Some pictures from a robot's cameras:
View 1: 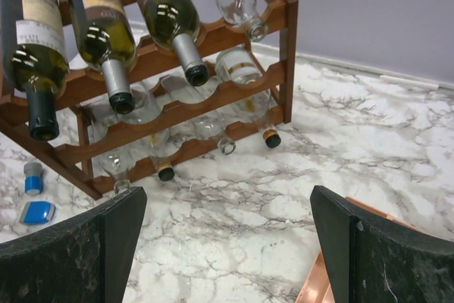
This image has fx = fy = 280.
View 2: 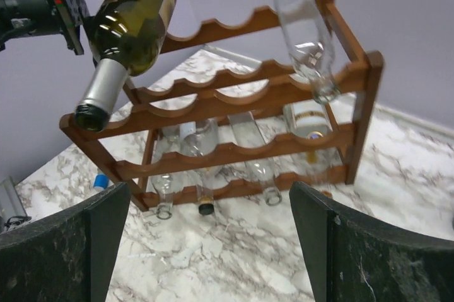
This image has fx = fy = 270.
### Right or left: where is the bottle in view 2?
Right

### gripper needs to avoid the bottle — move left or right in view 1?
Right

